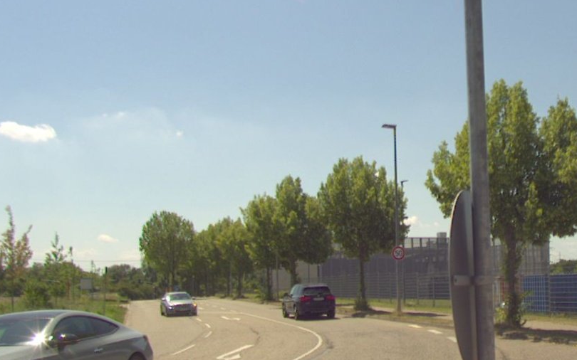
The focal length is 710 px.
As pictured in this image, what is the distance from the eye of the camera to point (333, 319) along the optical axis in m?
32.5

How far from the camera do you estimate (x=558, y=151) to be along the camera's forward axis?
19546 mm

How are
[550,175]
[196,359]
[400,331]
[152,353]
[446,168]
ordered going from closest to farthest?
[152,353], [196,359], [550,175], [446,168], [400,331]

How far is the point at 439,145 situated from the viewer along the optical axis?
2263 cm

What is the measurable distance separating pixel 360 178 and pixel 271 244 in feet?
61.7

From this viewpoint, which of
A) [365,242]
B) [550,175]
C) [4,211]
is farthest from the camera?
[365,242]

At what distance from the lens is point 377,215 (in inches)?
1352

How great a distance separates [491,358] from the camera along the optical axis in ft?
47.5

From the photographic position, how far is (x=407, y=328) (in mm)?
26084

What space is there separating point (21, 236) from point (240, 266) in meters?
47.1

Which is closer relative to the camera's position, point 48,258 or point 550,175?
point 550,175

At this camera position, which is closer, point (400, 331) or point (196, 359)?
point (196, 359)

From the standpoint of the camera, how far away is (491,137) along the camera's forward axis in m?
19.7

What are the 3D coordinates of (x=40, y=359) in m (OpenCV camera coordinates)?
(-3.09, 2.22, 9.27)

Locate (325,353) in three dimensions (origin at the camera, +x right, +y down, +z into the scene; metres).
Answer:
(0.93, 4.26, 17.66)

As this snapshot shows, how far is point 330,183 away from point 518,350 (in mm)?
20200

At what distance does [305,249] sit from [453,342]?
3123 cm

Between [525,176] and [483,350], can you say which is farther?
[525,176]

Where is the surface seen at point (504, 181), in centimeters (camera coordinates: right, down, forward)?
(610, -1, 1965)

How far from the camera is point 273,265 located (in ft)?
199

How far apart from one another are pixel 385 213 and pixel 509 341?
51.0ft

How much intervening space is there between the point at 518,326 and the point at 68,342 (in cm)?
1501

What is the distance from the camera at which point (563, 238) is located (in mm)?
20718
